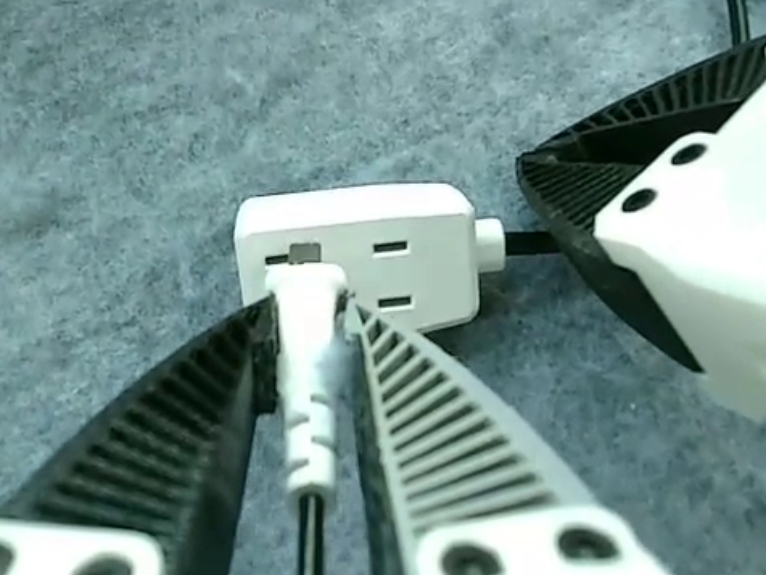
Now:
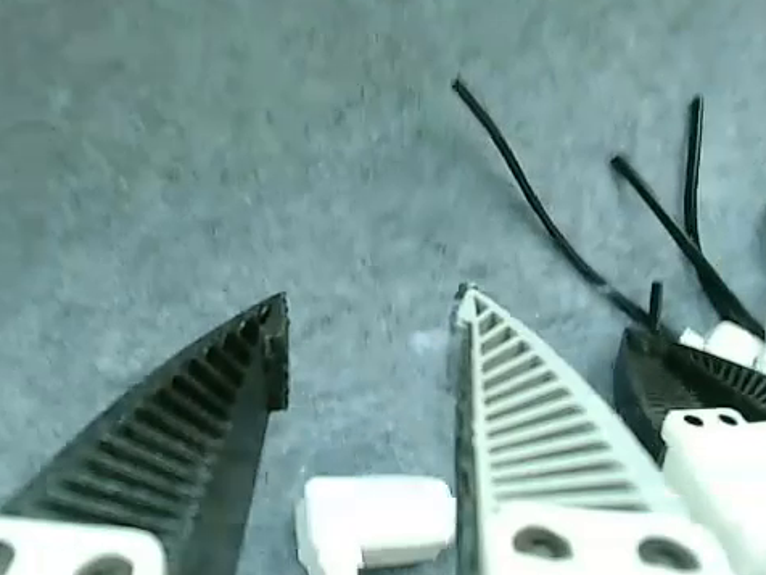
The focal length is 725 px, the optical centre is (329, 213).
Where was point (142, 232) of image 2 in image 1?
[30, 38]
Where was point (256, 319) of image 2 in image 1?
on the gripper
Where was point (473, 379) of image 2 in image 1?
on the gripper
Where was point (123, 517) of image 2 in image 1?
on the gripper
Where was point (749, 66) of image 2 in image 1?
out of view
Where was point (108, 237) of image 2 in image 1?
out of view
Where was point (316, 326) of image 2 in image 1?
[284, 92]
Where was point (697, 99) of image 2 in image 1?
out of view
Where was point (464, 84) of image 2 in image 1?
out of view
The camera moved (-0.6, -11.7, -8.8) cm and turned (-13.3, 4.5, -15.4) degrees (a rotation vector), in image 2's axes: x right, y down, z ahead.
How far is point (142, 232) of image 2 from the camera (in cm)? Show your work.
Match in image 1: (30, 38)
Lens distortion: small
Without the rotation = (30, 38) rotated by (13.3, -4.5, 15.4) degrees = (16, -259)
Shift in y = -259 - 232 = -491 px
Pixels from centre = -259 - 213 = -472 px
Depth = (focal length × move down - pixels from centre × move ahead) / shift = (725 × (-11.7) - (-472) × (-8.8)) / (-491) = (-8482.5 - 4153.6) / (-491) = -12636.1 / (-491) = 25.7 cm
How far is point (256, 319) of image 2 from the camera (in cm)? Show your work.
Match in image 1: it moves with the camera, so can't triangulate
Depth by eye ≈ 12.7 cm
